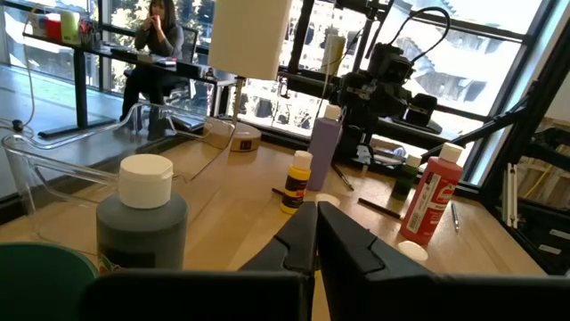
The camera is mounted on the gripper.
[request] Before I do anything, I need to know how wide the lilac bottle is.
[reply] 0.048m
[request] What is the longest dimension of the lilac bottle?
[reply] 0.165m
[request] depth check: the lilac bottle vs the white cap at [145, 172], which is farther
[reply] the lilac bottle
[request] What's the length of the vector from the white cap at [145, 172] to the lilac bottle at [325, 135]?
[reply] 0.390m
